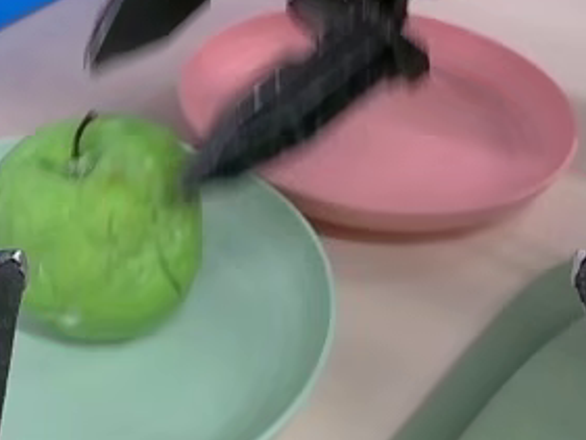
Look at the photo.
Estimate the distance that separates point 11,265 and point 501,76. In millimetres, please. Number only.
390
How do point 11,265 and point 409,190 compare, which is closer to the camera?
point 11,265
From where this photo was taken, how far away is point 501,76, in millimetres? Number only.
448
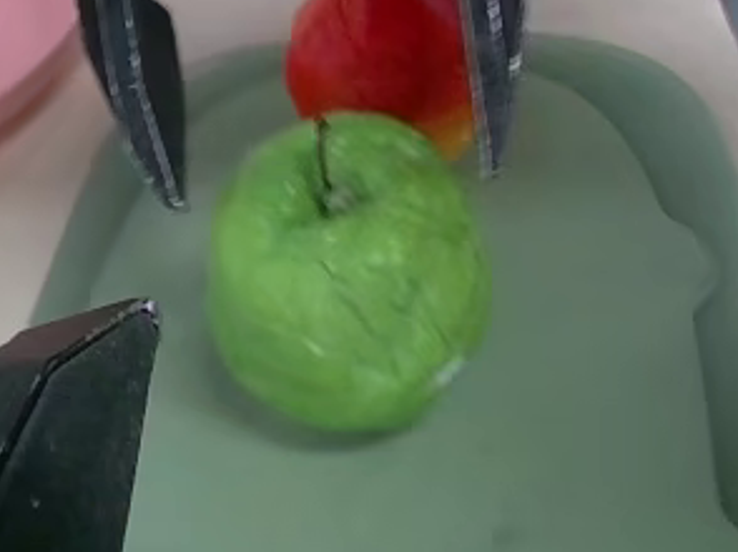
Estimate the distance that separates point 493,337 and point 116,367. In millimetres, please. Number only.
183
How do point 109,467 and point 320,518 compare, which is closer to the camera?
point 109,467
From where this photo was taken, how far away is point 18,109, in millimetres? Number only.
347
